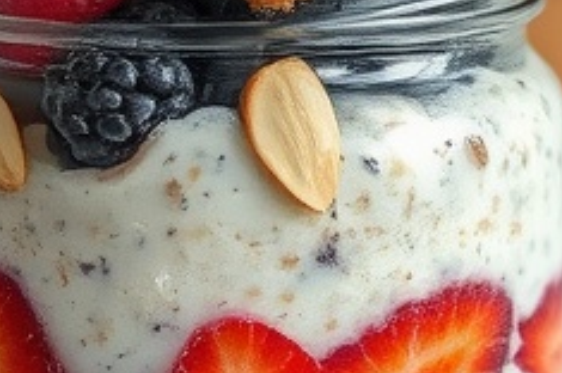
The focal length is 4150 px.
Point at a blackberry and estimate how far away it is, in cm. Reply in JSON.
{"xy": [118, 89], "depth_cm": 46.7}
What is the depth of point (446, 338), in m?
0.478
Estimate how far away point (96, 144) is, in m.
0.468
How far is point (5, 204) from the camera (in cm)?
47.7
